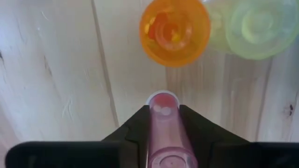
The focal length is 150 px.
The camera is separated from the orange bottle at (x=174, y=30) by 0.047 metres.
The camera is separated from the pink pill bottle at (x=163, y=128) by 0.085 metres.
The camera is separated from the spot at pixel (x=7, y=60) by 0.111 metres.
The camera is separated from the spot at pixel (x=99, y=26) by 0.103 metres.
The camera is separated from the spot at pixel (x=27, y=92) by 0.121 metres.
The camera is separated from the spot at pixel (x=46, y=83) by 0.118 metres.
